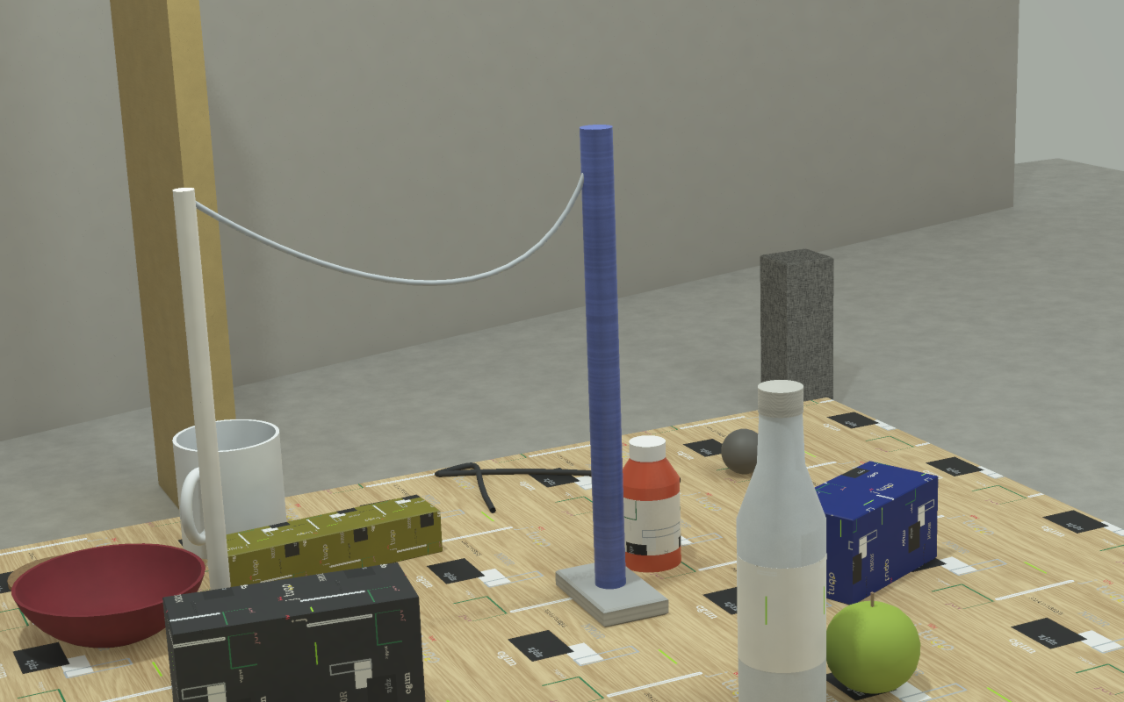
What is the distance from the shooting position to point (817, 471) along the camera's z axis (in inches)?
67.98

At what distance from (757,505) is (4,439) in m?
3.381

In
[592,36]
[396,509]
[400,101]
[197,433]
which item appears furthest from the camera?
[592,36]

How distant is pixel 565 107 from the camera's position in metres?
5.127

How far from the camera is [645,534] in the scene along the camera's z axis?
1.494 metres

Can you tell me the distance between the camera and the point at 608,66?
17.049ft

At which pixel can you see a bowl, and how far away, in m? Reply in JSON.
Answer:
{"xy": [106, 592], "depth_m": 1.472}

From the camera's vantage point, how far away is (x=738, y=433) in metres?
1.714

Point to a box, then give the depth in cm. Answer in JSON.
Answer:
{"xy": [876, 527], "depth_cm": 143.1}

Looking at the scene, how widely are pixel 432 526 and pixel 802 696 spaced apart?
1.416 feet

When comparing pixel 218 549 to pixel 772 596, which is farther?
pixel 218 549

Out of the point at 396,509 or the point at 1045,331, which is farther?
the point at 1045,331

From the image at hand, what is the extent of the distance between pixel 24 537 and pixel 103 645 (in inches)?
93.84

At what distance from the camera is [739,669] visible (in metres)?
1.248

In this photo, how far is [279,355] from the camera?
469.4 centimetres

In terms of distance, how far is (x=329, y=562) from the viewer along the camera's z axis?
1.514m

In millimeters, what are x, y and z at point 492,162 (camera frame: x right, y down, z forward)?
(-191, -515, 5003)

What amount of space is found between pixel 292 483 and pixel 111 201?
0.910 m

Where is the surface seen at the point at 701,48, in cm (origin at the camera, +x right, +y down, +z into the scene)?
(41.1, -89.4, 540.6)
